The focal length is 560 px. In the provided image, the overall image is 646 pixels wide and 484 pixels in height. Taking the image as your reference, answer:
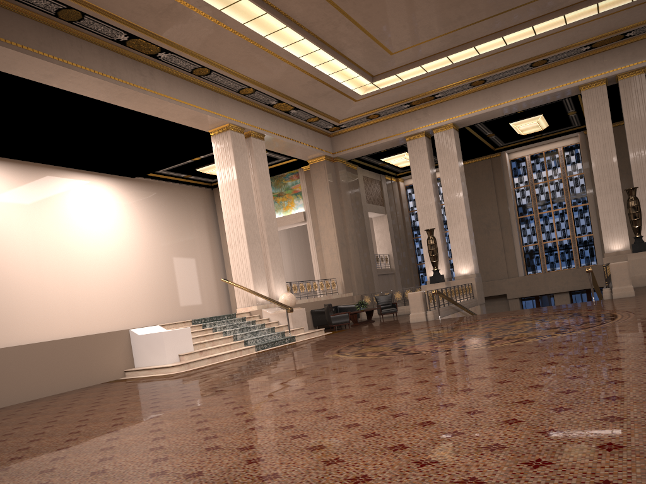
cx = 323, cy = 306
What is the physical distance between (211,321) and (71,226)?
6.50 metres

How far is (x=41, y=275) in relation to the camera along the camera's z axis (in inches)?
646

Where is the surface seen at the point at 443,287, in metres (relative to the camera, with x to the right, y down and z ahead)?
(3.94, -0.61, 18.24)

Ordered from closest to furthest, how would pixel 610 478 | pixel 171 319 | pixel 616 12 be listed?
pixel 610 478, pixel 616 12, pixel 171 319

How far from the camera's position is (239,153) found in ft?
53.1

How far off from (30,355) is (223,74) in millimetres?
8871

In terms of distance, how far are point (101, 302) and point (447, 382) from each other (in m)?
15.4

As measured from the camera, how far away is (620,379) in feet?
14.0

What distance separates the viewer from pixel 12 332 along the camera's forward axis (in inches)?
608

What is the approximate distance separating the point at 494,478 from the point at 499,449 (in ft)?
1.48

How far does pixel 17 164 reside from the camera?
53.1 feet

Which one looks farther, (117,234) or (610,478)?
(117,234)

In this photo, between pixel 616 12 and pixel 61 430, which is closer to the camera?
pixel 61 430

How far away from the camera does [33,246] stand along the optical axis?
1631 cm

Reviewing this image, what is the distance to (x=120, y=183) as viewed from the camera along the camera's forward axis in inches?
767

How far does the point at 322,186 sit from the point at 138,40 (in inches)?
386

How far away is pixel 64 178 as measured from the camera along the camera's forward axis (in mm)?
17498

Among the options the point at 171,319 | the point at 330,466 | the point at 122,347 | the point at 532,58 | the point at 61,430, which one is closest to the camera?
the point at 330,466

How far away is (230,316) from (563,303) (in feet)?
51.4

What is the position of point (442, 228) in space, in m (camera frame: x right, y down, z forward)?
(4.34, -2.81, 20.18)

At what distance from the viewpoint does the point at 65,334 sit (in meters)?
16.8

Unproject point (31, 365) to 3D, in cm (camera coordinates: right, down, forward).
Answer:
(-506, 104, 964)
